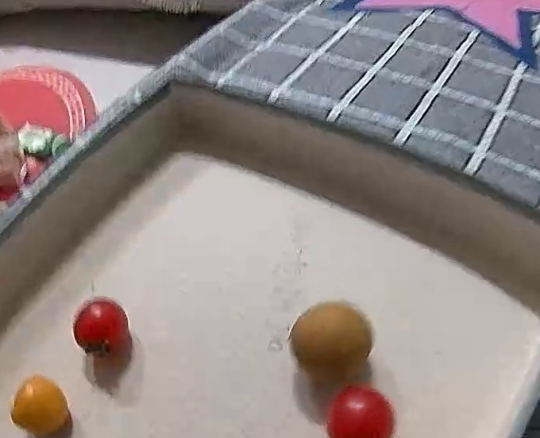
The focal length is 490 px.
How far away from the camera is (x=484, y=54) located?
0.284 m

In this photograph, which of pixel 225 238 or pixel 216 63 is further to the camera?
pixel 216 63

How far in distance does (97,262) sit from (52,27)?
2.056m

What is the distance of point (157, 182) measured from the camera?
24.0 cm

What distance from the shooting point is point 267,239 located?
20.4 centimetres

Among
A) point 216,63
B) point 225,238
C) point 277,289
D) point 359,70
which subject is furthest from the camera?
point 216,63

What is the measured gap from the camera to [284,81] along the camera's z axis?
285 millimetres

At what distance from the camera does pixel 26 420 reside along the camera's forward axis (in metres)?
0.150

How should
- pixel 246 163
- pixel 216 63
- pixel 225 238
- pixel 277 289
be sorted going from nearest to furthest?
pixel 277 289 → pixel 225 238 → pixel 246 163 → pixel 216 63

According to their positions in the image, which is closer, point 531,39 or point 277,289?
point 277,289

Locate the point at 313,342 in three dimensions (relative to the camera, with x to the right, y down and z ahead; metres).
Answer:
(0.014, 0.038, 0.149)

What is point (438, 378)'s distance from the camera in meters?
0.155

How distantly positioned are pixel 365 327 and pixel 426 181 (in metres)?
0.067

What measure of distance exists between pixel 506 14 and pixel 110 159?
30.0 cm

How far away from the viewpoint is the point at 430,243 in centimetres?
19.0

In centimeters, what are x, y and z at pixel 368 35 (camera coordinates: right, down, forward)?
(6.5, -12.6, 31.0)

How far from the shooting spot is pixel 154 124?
244 millimetres

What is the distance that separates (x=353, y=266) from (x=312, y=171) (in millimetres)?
51

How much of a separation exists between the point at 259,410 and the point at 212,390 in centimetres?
1.9

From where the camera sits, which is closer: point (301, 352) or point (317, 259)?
point (301, 352)

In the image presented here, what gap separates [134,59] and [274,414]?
1.499 meters

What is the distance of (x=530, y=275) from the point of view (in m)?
0.168

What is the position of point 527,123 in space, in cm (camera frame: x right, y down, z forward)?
(13.8, -5.8, 23.7)
